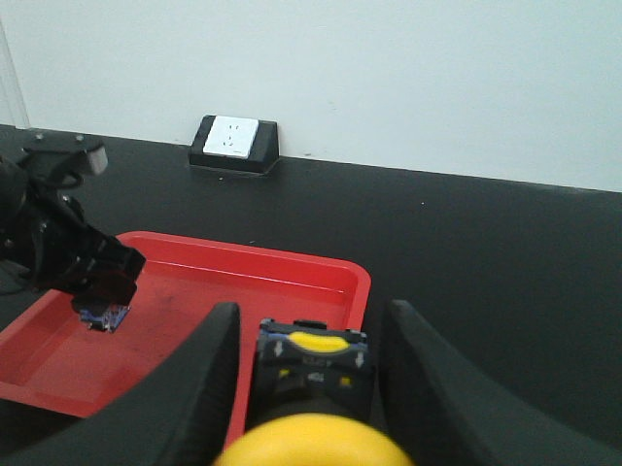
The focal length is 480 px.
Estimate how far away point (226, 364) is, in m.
0.10
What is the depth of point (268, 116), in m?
0.91
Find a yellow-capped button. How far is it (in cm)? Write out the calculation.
Pixel: (321, 344)
Endpoints: (289, 339), (347, 346)
Size in pixels = √((347 - 289)² + (346 - 339)²) = 58 px
Physical size ≈ 1.3 cm
Distance = focal length × physical size / size in pixels = 480 × 1.3 / 58 = 10.8 cm
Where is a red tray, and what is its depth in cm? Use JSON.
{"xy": [59, 366], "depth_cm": 46.6}
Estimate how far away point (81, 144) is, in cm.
38.4
